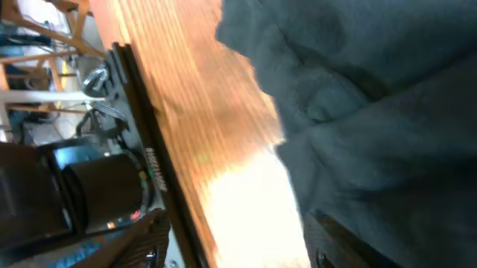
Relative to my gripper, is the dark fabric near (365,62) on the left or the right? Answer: Pretty sure it's right.
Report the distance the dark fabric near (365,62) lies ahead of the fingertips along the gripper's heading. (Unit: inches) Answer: About 2.4 in along the axis.
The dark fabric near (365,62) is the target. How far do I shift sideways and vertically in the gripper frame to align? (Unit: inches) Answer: It's 2.7 in to the right and 2.0 in up in the gripper's frame.
